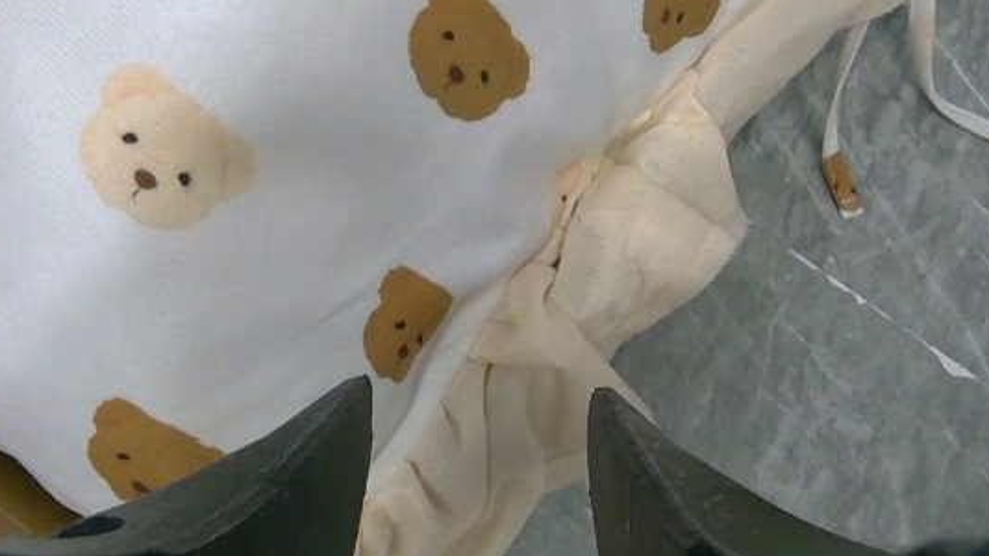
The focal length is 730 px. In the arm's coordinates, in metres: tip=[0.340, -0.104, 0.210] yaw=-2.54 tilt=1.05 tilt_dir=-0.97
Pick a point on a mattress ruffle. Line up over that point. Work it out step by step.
Mattress ruffle: at (641, 238)
Going straight down, the gripper lands at: (491, 417)
Offset right in the image ≈ 0.049 m
Offset up in the image ≈ 0.060 m
Image right, in the arm's axes = (cos(yaw), sin(yaw)) = (cos(-2.54), sin(-2.54)) = (-0.824, -0.566)
Image up, in the arm's axes = (-sin(yaw), cos(yaw)) = (0.566, -0.824)
Move = offset right × image right + offset up × image up = 0.049 × (-0.824, -0.566) + 0.060 × (0.566, -0.824) = (-0.006, -0.077) m
Target = tip + move = (0.340, -0.104) + (-0.006, -0.077) = (0.334, -0.181) m
Distance to move = √((-0.006)² + (-0.077)²) = 0.077 m
Lined up before the move (within 0.02 m)? 0.077 ≥ 0.02, so no
